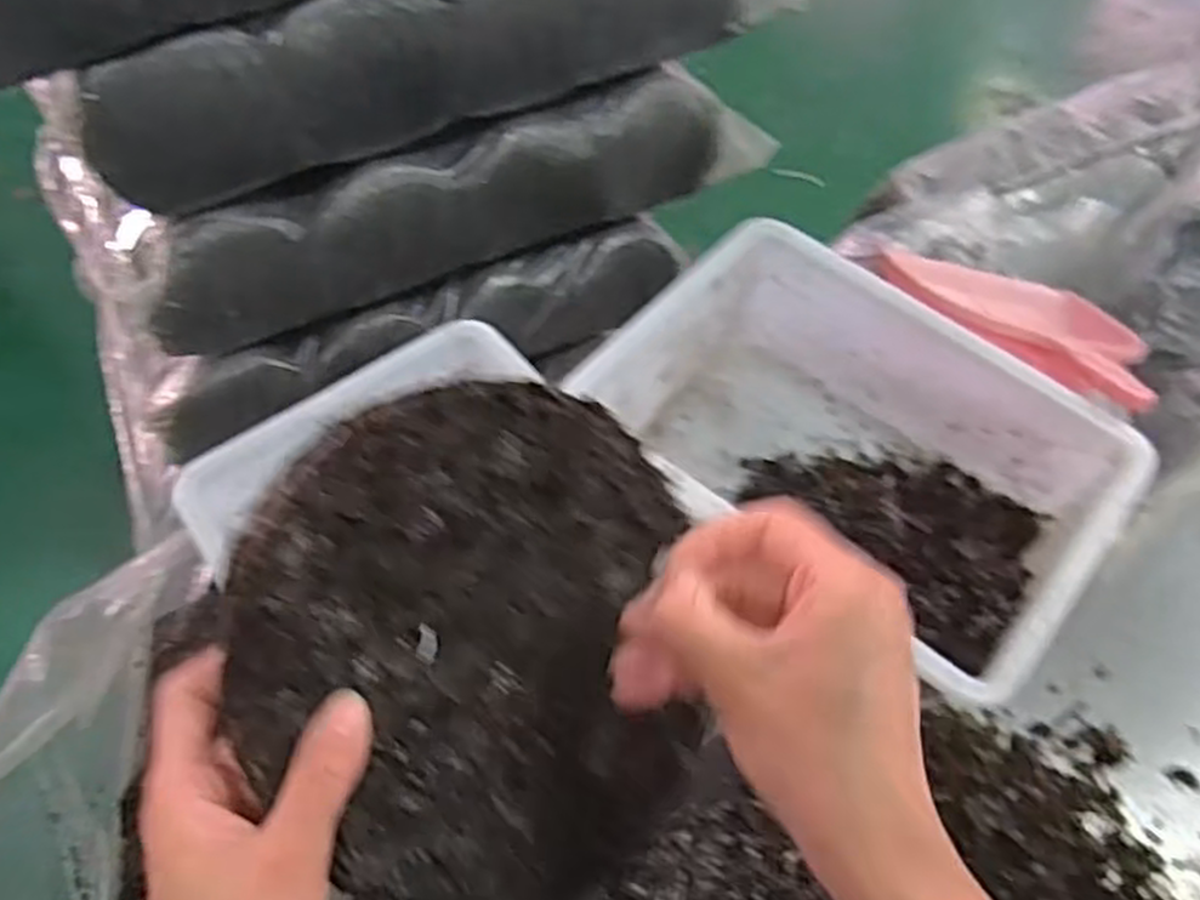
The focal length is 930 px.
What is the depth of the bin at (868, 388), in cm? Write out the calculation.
Opposite edges: (652, 300), (1075, 606)
Physical span: about 40.7 cm
Span in pixels = sqrt((1075 - 652)^2 + (606 - 300)^2) = 522 px
Distance from the camera = focal length * physical span / span in pixels = 930 * 40.7 / 522 = 72.5 cm
